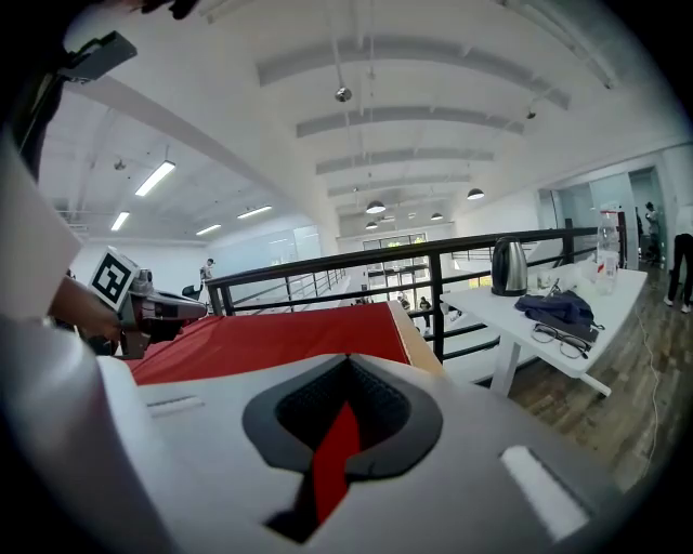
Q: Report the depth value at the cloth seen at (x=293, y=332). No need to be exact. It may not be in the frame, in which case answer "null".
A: It's 0.6 m away.
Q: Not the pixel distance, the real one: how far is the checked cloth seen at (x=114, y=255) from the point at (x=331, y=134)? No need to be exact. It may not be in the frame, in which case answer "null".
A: null
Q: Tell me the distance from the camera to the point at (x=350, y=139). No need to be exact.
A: I'd estimate 3.1 m.
